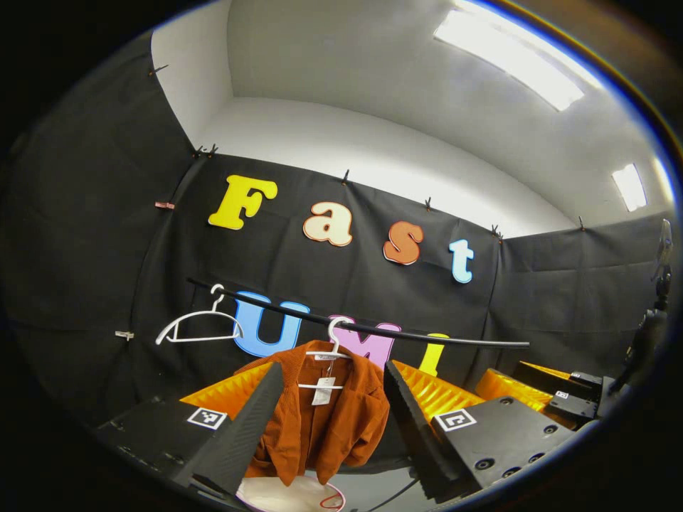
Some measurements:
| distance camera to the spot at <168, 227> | 0.90 m. |
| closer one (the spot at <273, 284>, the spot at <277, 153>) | The spot at <273, 284>. |
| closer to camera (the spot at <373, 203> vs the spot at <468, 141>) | The spot at <373, 203>. |
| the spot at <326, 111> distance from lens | 1.88 m. |
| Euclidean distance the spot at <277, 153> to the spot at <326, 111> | 0.85 m. |
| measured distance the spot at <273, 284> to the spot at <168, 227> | 0.65 m. |
